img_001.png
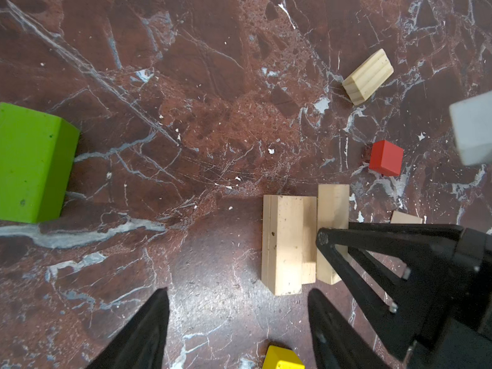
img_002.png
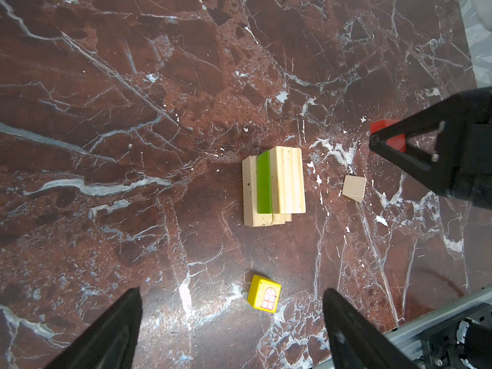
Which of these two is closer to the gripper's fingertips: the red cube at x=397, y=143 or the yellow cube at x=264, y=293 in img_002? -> The yellow cube
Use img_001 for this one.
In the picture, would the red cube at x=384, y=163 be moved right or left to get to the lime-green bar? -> Left
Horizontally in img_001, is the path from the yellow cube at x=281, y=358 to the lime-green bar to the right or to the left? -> Left
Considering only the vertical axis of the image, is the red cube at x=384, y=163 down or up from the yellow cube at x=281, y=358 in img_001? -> Up
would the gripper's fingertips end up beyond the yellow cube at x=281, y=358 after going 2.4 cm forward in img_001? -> Nope
